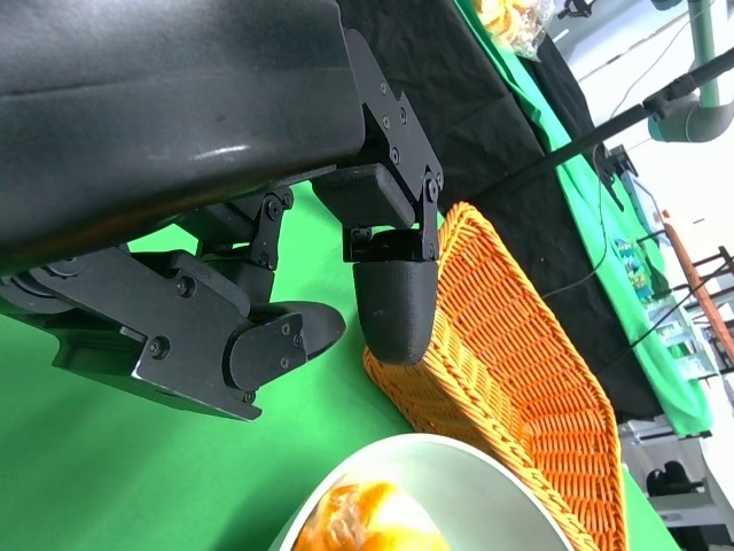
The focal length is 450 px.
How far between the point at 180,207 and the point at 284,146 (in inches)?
0.77

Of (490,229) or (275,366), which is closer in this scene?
(275,366)

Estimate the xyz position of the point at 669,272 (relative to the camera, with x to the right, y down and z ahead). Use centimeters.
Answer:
(69.9, -0.8, 105.6)

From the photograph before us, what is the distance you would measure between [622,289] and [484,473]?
2.175 feet

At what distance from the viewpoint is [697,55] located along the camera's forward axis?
1.028 metres

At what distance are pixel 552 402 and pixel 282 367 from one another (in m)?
0.418

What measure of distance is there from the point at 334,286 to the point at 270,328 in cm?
23.9

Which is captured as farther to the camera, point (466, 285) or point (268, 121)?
point (466, 285)

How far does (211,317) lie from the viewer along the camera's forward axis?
0.089 m

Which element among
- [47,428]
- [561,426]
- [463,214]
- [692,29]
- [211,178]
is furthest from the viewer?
[692,29]

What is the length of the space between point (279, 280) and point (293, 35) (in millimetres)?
238

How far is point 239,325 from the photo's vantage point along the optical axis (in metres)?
0.096

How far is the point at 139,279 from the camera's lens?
0.076 metres

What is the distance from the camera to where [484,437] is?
0.279 meters

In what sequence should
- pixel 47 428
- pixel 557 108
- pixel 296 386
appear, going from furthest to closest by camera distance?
pixel 557 108 > pixel 296 386 > pixel 47 428

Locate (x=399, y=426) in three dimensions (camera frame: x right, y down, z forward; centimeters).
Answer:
(1.9, 11.2, 33.7)

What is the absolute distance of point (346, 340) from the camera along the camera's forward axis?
33.2 cm

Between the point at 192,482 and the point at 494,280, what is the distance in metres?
0.307

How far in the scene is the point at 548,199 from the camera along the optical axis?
2.479 ft

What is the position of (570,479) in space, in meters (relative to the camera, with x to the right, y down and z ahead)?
(0.181, 0.188, 0.412)

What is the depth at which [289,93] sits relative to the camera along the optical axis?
7.3 centimetres

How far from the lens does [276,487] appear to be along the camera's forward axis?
24.6cm

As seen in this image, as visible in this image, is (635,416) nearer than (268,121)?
No
